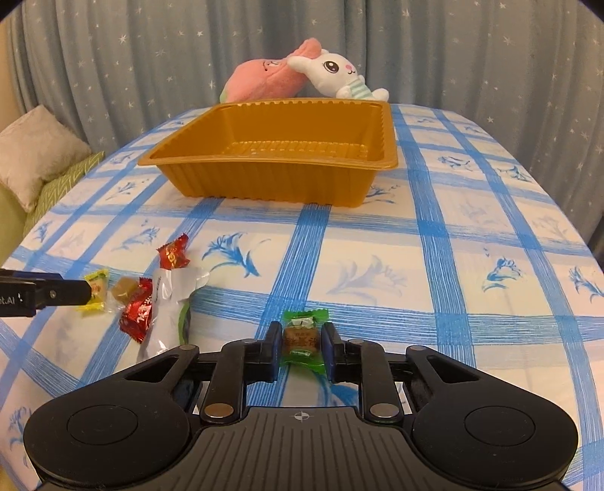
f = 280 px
(1) Report the depth value at the spot at pixel [241, 99]. Report lengths in cm.
Solution: 45.0 centimetres.
(2) Estimate depth: the spot at pixel [534, 258]. Report lengths in cm.
Solution: 20.5 centimetres.
(3) Compute the depth of the spot at pixel [103, 366] in camera coordinates. Report lengths in cm.
Solution: 15.7 centimetres.
(4) What is the depth value of the spot at pixel [99, 408] (cm)?
Solution: 4.7 centimetres.
(5) How far does the spot at pixel [120, 184] lie from the point of view of this shot (cm)?
Solution: 37.3 centimetres.
(6) What depth would a depth sensor at the camera report for the spot at pixel [142, 270] (cm)?
Solution: 22.8 centimetres.
(7) Straight-line distance, the spot at pixel [241, 99] to the spot at pixel [103, 366] (cm)?
Solution: 47.5 centimetres.
(8) What distance separates the spot at pixel [181, 41] from the camera (cm)?
Solution: 60.4 centimetres.
